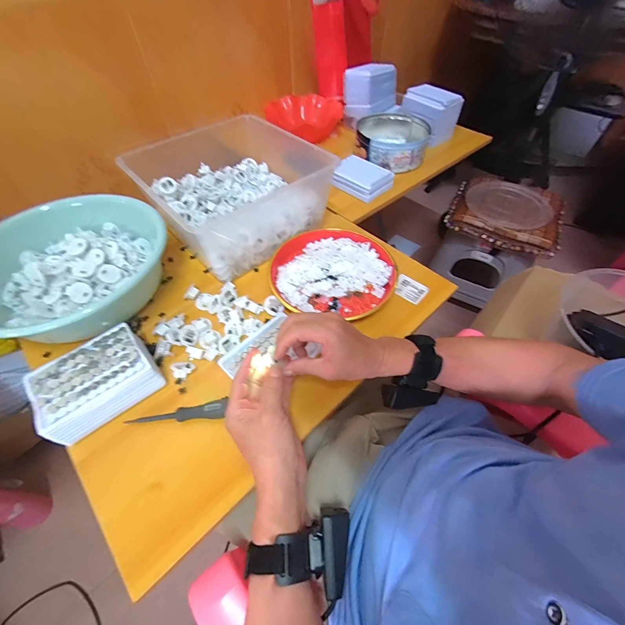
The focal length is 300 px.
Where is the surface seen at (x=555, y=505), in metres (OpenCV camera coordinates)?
(0.178, 0.142, 0.223)

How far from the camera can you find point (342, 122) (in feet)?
2.970

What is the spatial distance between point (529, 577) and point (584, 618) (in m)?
0.038

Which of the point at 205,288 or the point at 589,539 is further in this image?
the point at 205,288

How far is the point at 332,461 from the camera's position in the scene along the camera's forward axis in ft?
1.217

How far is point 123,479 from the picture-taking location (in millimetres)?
348

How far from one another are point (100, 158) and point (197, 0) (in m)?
0.411

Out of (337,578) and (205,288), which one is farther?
(205,288)

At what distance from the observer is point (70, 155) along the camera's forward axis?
0.688 meters

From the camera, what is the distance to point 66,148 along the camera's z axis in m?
0.677

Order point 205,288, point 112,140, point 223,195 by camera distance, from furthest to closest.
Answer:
1. point 112,140
2. point 223,195
3. point 205,288

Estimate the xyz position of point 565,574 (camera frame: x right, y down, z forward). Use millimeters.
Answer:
(147, 152, 176)

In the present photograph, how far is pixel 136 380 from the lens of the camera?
387 millimetres

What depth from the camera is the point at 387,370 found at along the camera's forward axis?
0.372 m

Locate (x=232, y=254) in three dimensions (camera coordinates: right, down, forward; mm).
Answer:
(-133, -97, 505)

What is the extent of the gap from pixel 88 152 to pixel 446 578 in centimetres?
96.8

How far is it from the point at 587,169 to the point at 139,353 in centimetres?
178.9

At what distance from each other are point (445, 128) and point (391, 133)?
135 mm

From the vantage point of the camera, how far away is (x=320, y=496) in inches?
13.86

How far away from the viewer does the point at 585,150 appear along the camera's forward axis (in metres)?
1.272

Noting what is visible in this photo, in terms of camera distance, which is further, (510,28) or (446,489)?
(510,28)

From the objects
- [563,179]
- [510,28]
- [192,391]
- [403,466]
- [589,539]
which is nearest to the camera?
[589,539]

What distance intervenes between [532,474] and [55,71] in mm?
996
